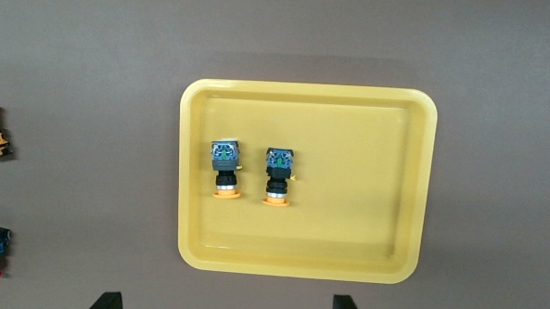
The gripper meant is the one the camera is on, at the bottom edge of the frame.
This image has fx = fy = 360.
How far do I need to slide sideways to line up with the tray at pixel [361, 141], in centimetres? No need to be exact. Right by 16 centimetres
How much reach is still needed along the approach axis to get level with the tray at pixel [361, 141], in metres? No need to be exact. 0.34 metres
